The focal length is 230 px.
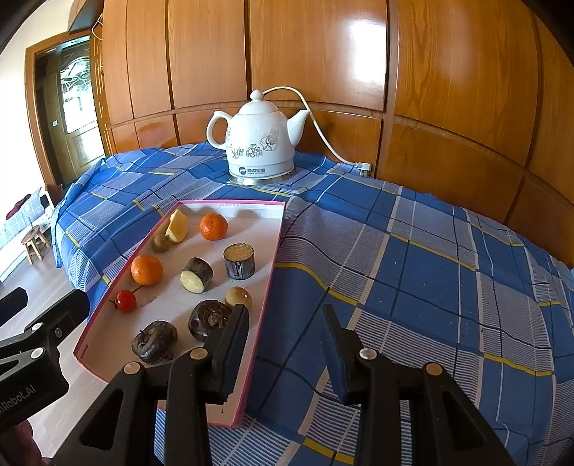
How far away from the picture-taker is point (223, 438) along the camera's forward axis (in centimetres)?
11.9

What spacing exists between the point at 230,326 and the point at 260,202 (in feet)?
0.891

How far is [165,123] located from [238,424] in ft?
3.337

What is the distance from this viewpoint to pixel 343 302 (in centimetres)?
23.5

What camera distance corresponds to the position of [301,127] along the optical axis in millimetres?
433

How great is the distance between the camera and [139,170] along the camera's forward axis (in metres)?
0.628

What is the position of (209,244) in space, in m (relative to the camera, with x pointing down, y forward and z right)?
(0.016, 0.306, -0.108)

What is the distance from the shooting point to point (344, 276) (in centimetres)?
26.5

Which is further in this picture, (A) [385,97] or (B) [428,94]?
(A) [385,97]

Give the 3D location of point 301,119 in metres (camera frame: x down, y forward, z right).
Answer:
(-0.232, 0.424, 0.031)

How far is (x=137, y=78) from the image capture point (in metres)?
0.705

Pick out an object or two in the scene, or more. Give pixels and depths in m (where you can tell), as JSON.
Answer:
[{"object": "white kettle", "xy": [260, 142], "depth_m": 0.413}, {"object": "shallow pink-rimmed tray", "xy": [255, 292]}, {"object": "stubby cylinder", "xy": [239, 265], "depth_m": 0.242}, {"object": "blue checked bed", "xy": [418, 272], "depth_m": 0.272}, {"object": "small red fruit", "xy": [125, 300], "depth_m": 0.202}]

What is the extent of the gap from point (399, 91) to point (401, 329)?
476 mm

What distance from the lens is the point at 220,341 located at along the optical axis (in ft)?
0.264

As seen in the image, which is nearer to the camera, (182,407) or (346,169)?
(182,407)

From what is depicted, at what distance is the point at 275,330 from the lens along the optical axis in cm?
19.4

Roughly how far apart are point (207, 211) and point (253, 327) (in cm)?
22.5

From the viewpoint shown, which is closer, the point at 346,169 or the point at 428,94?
the point at 428,94
